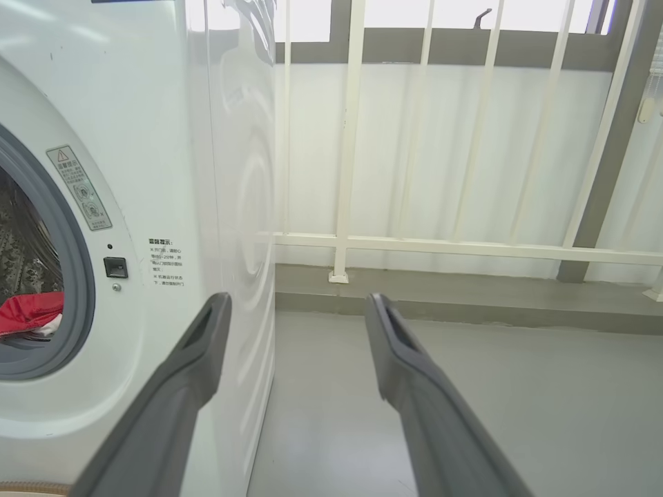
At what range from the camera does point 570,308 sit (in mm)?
1175

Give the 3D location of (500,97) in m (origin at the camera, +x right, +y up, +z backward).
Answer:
(0.519, 0.469, -1.112)

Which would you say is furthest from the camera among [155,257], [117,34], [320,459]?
[320,459]

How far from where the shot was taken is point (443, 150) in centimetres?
117.2

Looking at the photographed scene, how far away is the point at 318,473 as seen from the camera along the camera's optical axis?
0.620 meters

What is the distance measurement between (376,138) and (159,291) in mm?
1000

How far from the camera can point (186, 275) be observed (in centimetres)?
29.4

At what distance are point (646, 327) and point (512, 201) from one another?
1.849 ft

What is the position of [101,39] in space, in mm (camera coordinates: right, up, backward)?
(-171, 157, -228)

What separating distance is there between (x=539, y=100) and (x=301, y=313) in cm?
100.1

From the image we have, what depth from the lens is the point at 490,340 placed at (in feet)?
3.562

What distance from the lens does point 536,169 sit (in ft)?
3.797

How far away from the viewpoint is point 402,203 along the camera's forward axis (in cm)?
121.1

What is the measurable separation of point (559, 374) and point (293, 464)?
741 mm

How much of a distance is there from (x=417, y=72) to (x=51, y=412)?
120.8cm

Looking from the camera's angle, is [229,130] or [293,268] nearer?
[229,130]

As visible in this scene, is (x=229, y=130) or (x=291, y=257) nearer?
(x=229, y=130)

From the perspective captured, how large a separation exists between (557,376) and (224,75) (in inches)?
41.77

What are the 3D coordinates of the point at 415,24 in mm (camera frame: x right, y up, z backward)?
(248, 670, -1035)

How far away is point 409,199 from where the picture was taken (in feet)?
4.039

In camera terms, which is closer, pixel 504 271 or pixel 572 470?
pixel 572 470

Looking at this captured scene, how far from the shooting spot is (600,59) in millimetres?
1071

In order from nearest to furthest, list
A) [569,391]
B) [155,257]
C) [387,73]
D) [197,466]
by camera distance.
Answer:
[155,257], [197,466], [569,391], [387,73]
